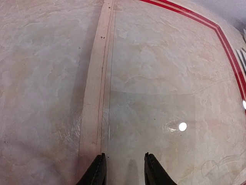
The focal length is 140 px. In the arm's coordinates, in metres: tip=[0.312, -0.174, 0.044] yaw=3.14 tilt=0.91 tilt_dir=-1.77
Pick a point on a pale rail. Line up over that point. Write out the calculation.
Pale rail: at (94, 96)
Going straight down, the gripper lands at: (115, 158)
Offset right in the picture ≈ -0.024 m
Offset up in the picture ≈ 0.065 m
Picture right, in the arm's axes = (cos(yaw), sin(yaw)) = (cos(3.14), sin(3.14)) = (-1.000, 0.002)
Picture up, in the arm's axes = (-sin(yaw), cos(yaw)) = (-0.002, -1.000)
Move = offset right × picture right + offset up × picture up = -0.024 × (-1.000, 0.002) + 0.065 × (-0.002, -1.000) = (0.024, -0.065) m
New position = tip + move = (0.312, -0.174) + (0.024, -0.065) = (0.336, -0.239) m
Distance to move = √(0.024² + (-0.065)²) = 0.069 m
Lined up already (within 0.02 m)? 0.069 ≥ 0.02, so no
